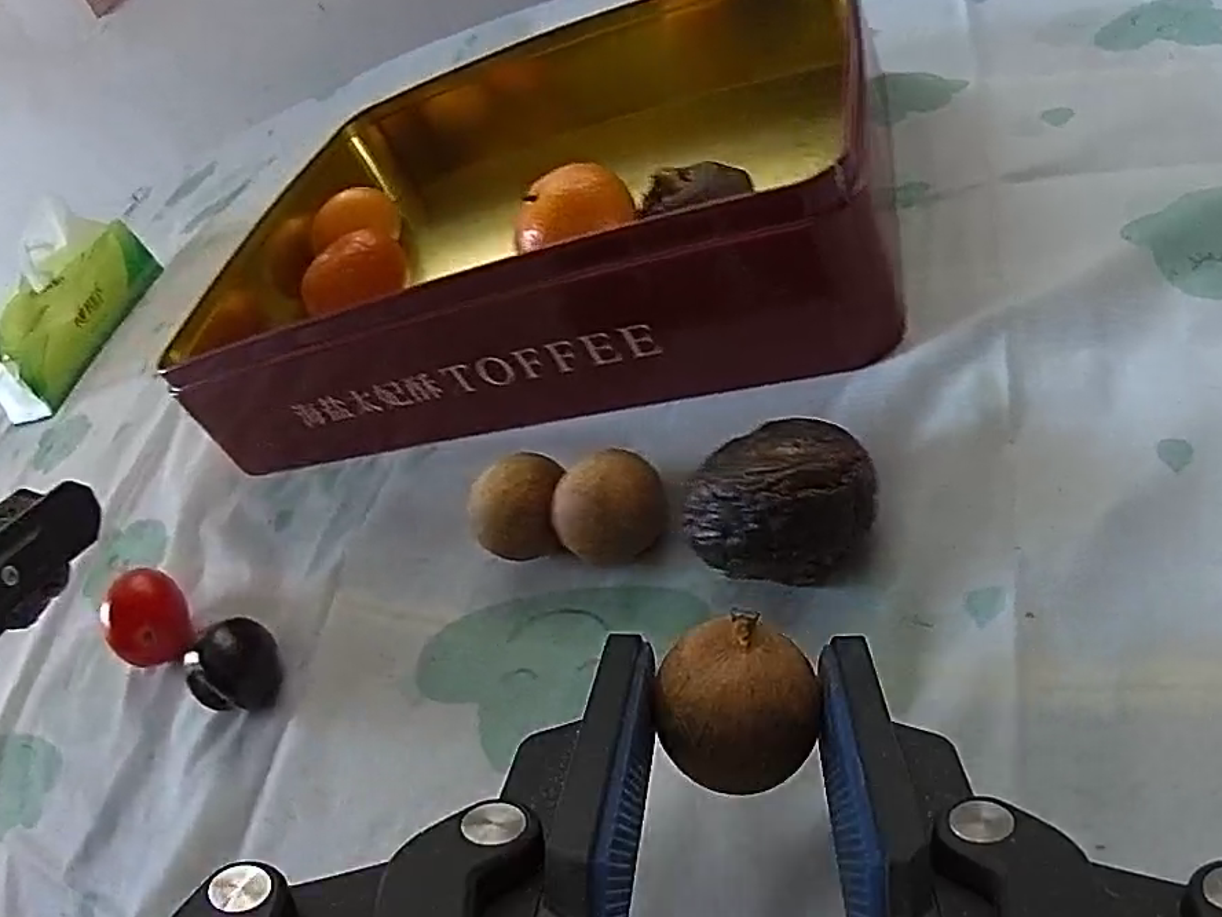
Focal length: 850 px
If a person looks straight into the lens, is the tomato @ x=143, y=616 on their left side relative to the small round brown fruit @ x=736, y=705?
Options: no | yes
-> no
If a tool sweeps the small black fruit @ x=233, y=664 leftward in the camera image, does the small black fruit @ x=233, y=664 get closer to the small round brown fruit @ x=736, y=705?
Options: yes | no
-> no
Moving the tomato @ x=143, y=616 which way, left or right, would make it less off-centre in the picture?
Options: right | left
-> right
